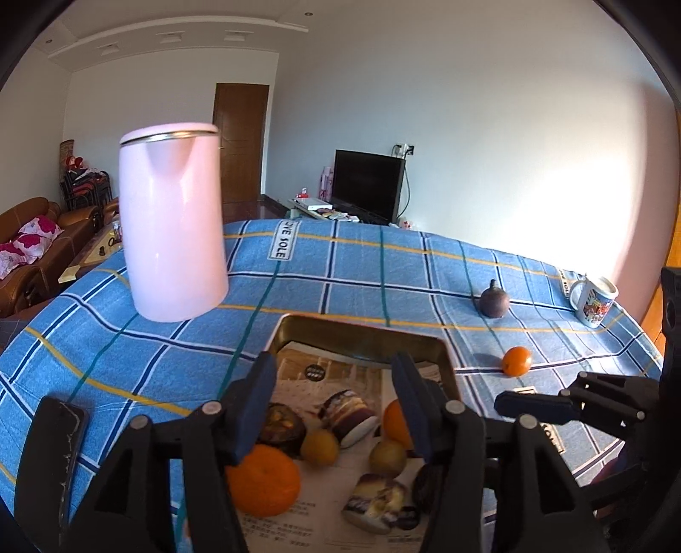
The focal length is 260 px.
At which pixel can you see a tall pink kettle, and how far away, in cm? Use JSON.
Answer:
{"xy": [173, 221], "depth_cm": 21.8}

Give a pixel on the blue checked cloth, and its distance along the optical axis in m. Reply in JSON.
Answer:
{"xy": [362, 272], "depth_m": 0.383}

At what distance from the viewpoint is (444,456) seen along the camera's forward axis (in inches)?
2.43

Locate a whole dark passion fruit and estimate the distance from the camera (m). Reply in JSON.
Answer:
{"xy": [495, 301], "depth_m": 0.327}

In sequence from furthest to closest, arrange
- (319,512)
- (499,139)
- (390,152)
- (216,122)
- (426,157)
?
1. (216,122)
2. (390,152)
3. (426,157)
4. (499,139)
5. (319,512)

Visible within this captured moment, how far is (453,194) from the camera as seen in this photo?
1362 millimetres

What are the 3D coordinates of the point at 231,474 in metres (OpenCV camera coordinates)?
(-0.055, 0.100, 0.108)

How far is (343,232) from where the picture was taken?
419mm

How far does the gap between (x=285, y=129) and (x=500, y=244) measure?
10.573ft

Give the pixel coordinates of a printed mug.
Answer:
(595, 300)

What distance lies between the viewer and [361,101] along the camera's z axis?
1798 millimetres

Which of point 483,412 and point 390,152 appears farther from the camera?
point 390,152

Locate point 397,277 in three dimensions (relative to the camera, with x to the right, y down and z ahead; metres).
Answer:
(0.096, -0.020, 0.384)

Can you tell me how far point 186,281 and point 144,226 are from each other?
78 mm

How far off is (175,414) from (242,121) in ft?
14.66

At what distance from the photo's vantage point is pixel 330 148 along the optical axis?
232.2 cm

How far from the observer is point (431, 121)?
1.33 m

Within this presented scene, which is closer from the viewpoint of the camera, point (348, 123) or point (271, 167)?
point (348, 123)

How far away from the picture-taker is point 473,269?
410 mm

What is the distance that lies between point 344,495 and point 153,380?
0.18 metres

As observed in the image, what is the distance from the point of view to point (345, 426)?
15.2cm
